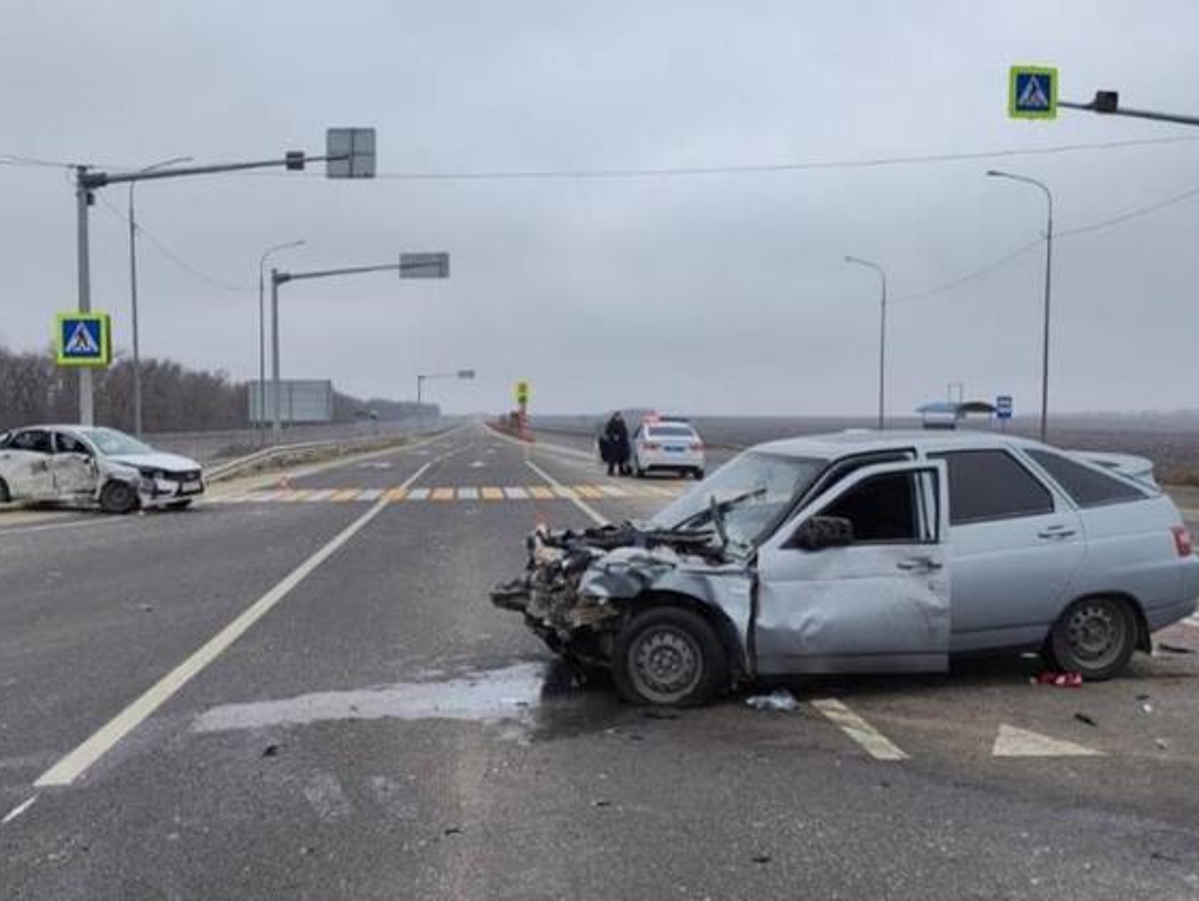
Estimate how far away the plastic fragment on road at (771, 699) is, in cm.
680.1
